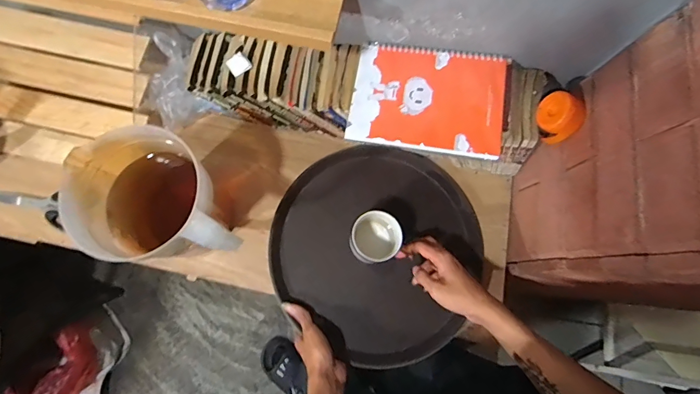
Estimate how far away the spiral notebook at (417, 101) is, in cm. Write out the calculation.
Edges: (353, 89), (504, 109)
True size ~ 21.8 cm
Size in the image = sqrt((504 - 353)**2 + (109 - 89)**2) = 152 px
Focal length ~ 410 px
Distance = focal length * true size / size in the image = 410 * 21.8 / 152 = 58.8 cm
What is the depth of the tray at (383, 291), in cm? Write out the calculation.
Edges: (376, 145), (376, 370)
True size ~ 36.4 cm
Size in the image = 370 - 145 = 225 px
Distance = focal length * true size / size in the image = 410 * 36.4 / 225 = 66.3 cm
